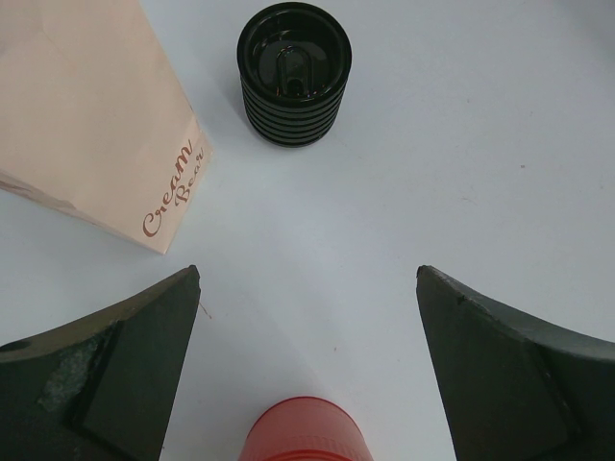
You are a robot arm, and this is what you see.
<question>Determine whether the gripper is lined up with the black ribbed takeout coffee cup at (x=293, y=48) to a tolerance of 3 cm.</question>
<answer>yep</answer>
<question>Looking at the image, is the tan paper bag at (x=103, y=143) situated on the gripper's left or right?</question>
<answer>left</answer>
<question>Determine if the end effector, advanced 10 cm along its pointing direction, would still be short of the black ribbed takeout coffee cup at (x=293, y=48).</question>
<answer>yep</answer>
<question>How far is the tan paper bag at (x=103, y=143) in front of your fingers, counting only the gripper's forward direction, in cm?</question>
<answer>9.1</answer>
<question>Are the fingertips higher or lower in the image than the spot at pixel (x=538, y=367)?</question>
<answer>higher</answer>
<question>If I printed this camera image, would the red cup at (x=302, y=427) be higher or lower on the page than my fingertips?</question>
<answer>lower</answer>
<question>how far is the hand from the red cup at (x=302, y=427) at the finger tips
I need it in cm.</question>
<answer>13.1</answer>
